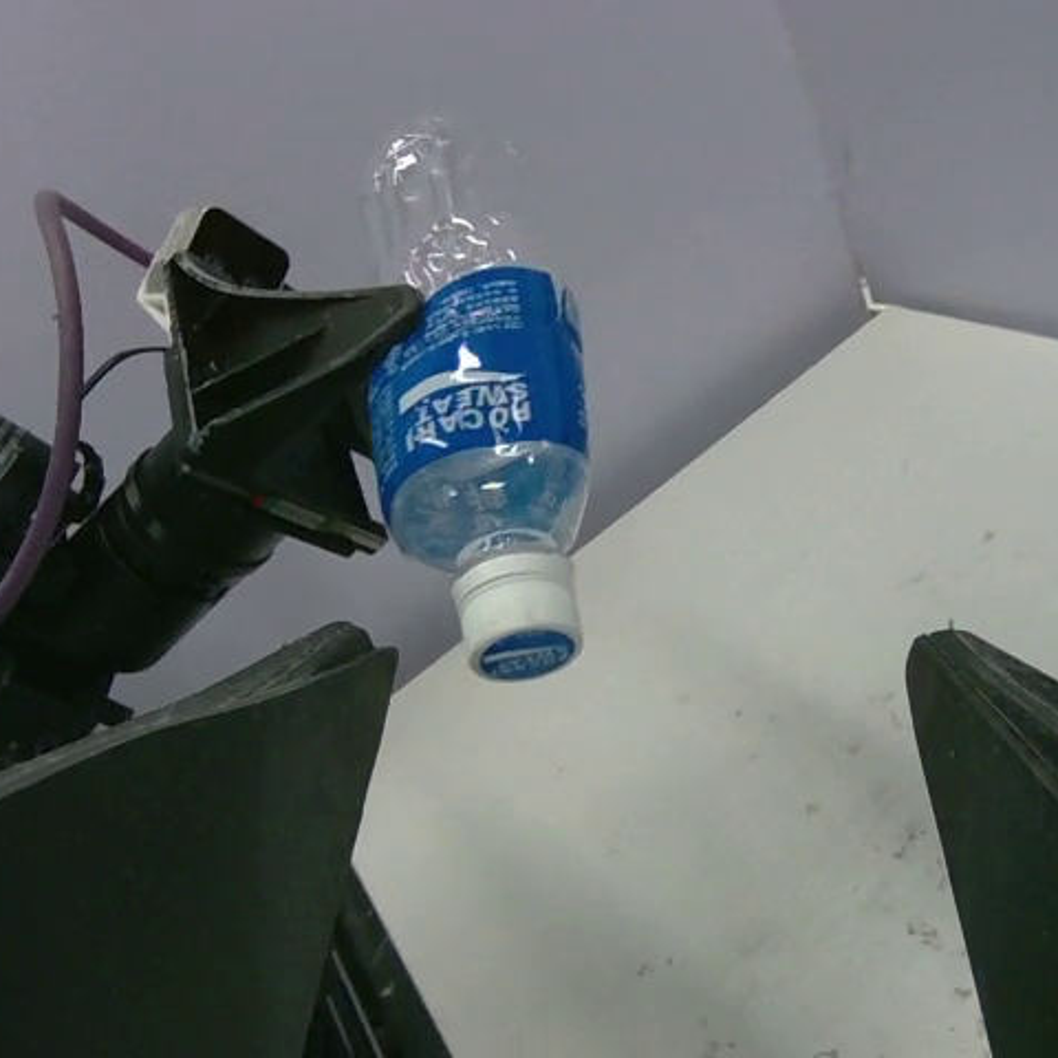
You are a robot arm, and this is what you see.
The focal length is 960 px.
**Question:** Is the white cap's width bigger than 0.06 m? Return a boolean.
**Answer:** False

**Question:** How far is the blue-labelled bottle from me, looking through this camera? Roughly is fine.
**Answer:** About 0.25 m.

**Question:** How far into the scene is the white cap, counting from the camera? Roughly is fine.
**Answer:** About 0.23 m.

